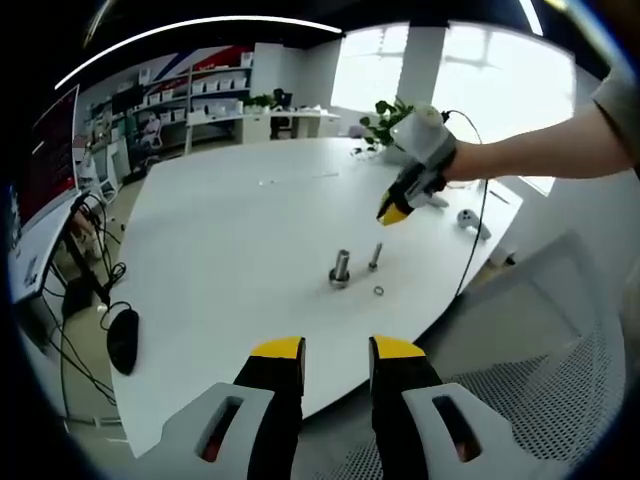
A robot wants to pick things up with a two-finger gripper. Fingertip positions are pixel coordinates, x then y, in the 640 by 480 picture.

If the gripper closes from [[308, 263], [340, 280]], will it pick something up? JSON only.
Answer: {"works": false, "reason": "misses"}

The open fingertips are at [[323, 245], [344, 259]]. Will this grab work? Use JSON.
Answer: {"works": false, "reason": "finger_hits_object"}

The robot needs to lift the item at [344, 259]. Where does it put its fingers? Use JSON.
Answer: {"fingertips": [[330, 266], [351, 269]]}

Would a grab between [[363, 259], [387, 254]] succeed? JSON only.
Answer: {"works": true}

